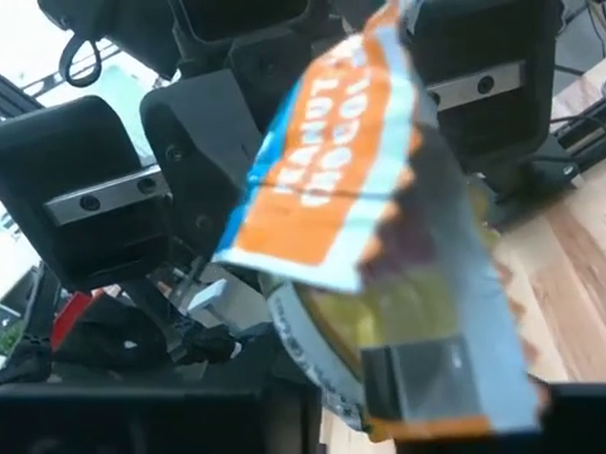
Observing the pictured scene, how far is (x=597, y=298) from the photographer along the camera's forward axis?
36.1 cm

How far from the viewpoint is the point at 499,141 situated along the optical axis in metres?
0.149

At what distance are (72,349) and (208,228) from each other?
1752mm

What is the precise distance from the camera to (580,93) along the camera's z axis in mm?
537

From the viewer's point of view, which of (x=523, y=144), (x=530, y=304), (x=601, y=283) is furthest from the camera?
(x=530, y=304)

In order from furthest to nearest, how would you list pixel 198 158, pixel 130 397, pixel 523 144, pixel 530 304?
pixel 530 304 → pixel 523 144 → pixel 198 158 → pixel 130 397

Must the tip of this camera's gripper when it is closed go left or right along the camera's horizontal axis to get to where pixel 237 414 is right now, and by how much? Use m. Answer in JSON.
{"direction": "left", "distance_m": 0.017}

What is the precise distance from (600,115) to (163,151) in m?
0.526

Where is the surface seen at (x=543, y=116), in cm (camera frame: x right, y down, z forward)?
(8.5, -3.9, 14.4)

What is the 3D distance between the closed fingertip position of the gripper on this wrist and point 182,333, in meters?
0.709

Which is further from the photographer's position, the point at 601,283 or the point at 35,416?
the point at 601,283

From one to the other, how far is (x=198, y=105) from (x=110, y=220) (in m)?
0.055

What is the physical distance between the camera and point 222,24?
14.2cm

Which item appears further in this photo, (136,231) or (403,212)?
(136,231)

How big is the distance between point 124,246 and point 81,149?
0.037m

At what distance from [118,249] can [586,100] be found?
23.28 inches

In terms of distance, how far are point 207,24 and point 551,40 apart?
115 mm

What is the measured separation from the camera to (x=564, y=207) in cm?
45.2

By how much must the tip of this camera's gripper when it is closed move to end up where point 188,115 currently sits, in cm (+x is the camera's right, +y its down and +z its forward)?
(-4.6, -5.3, 1.5)

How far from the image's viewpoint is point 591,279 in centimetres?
37.6

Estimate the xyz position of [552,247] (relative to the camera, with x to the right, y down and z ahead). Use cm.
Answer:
(26.6, 2.2, 43.2)

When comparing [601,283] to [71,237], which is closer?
[71,237]

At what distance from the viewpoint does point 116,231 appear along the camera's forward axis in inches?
5.86

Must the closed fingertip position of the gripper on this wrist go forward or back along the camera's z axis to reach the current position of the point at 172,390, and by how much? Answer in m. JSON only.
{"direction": "back", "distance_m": 0.073}

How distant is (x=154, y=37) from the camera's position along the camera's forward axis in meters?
0.184

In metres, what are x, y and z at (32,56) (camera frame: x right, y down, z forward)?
(-2.014, -1.272, 3.043)

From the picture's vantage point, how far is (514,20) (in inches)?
5.13
